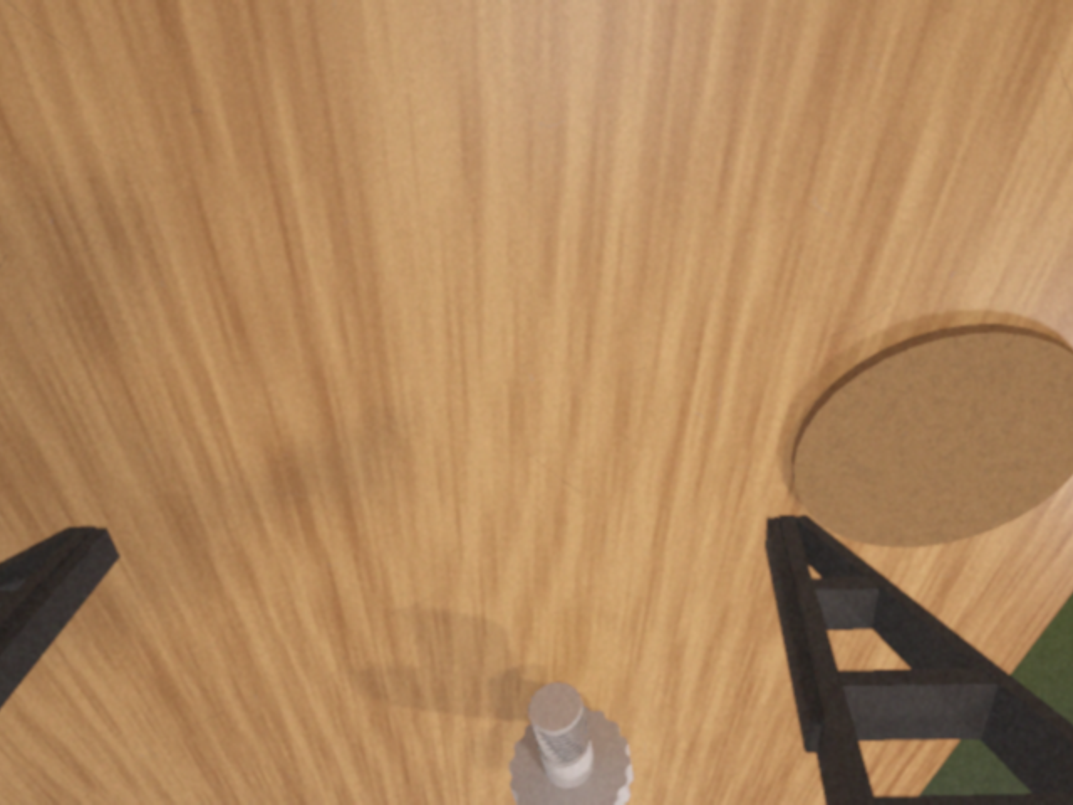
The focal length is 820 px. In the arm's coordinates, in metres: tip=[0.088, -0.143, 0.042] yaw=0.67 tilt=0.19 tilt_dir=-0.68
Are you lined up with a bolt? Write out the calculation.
Bolt: at (569, 753)
Spot straight below the gripper: (503, 157)
Error right in the picture ≈ -0.001 m
Error up in the picture ≈ -0.214 m
Picture right, in the arm's axes = (cos(yaw), sin(yaw)) = (cos(0.67), sin(0.67)) = (0.784, 0.621)
Picture up, in the arm's axes = (-sin(yaw), cos(yaw)) = (-0.621, 0.784)
Move = error right × picture right + error up × picture up = -0.001 × (0.784, 0.621) + (-0.214) × (-0.621, 0.784) = (0.132, -0.168) m
New position = tip + move = (0.088, -0.143) + (0.132, -0.168) = (0.220, -0.311) m
Distance to move = √(0.132² + (-0.168)²) = 0.214 m
Lined up (within 0.02 m)? 0.214 ≥ 0.02, so no
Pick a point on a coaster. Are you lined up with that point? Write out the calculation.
Coaster: at (946, 435)
Spot straight below the gripper: (503, 157)
Error right in the picture ≈ 0.117 m
Error up in the picture ≈ -0.088 m
Picture right, in the arm's axes = (cos(yaw), sin(yaw)) = (cos(0.67), sin(0.67)) = (0.784, 0.621)
Picture up, in the arm's axes = (-sin(yaw), cos(yaw)) = (-0.621, 0.784)
Move = error right × picture right + error up × picture up = 0.117 × (0.784, 0.621) + (-0.088) × (-0.621, 0.784) = (0.146, 0.004) m
New position = tip + move = (0.088, -0.143) + (0.146, 0.004) = (0.234, -0.139) m
Distance to move = √(0.146² + 0.004²) = 0.146 m
Lined up (within 0.02 m)? 0.146 ≥ 0.02, so no
